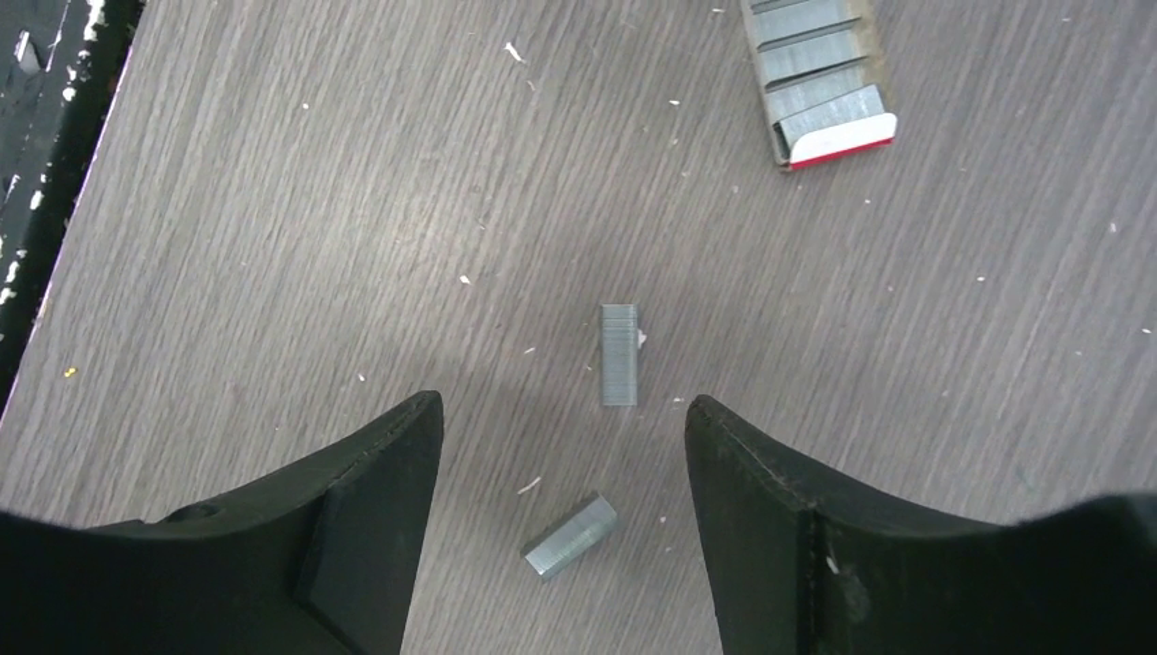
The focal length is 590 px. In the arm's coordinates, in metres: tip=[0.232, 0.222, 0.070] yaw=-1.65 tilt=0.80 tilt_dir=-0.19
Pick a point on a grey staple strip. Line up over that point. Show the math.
Grey staple strip: pixel (588, 521)
Where the gripper would land: (543, 373)
Offset right in the image ≈ 0.015 m
Offset up in the image ≈ -0.054 m
Image right, in the arm's axes = (cos(yaw), sin(yaw)) = (cos(-1.65), sin(-1.65)) = (-0.079, -0.997)
Image up, in the arm's axes = (-sin(yaw), cos(yaw)) = (0.997, -0.079)
Move = offset right × image right + offset up × image up = 0.015 × (-0.079, -0.997) + (-0.054) × (0.997, -0.079) = (-0.055, -0.011) m
Goal = tip + move = (0.232, 0.222) + (-0.055, -0.011) = (0.177, 0.211) m
Distance to move = √((-0.055)² + (-0.011)²) = 0.056 m
Lined up to begin with (within 0.02 m)? 0.056 ≥ 0.02, so no
